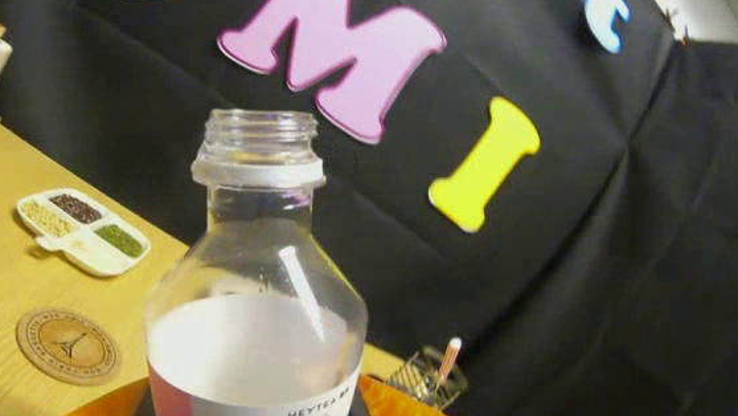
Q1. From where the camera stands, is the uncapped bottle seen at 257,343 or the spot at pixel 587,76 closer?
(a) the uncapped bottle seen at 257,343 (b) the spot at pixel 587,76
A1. a

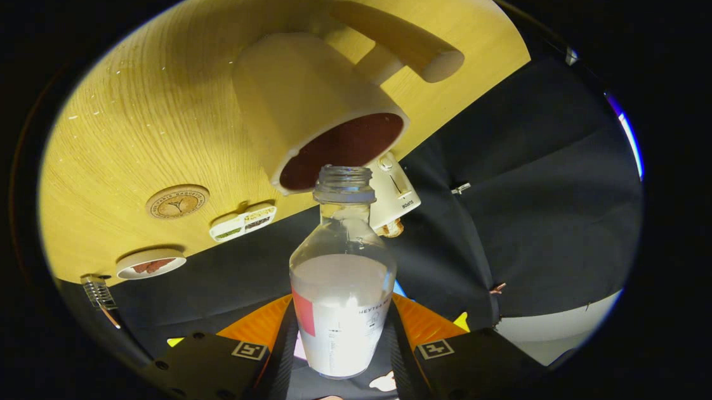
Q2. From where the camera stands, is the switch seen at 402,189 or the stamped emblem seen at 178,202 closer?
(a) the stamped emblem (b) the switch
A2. a

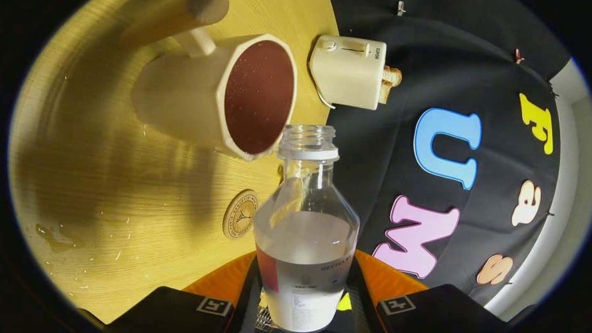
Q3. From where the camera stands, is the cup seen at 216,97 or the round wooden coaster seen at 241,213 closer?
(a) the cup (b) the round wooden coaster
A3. a

